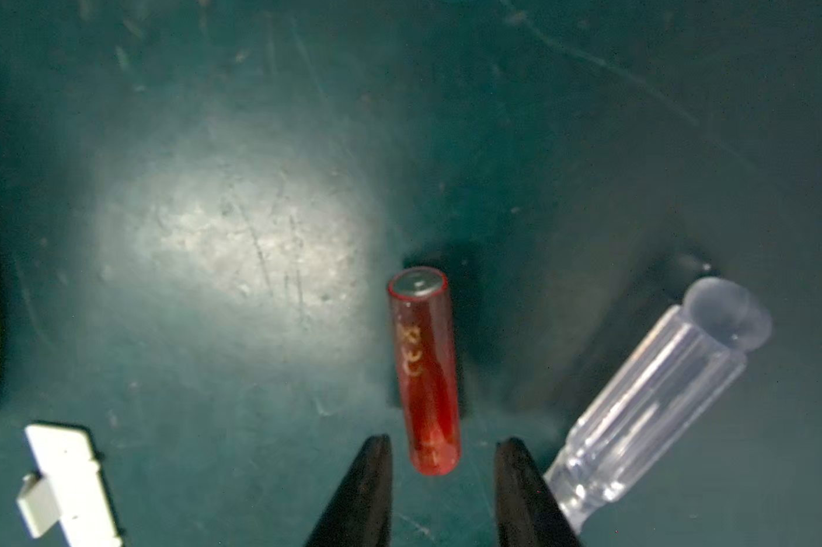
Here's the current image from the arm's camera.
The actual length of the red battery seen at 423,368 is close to 52 mm.
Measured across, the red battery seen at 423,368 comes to 14 mm.
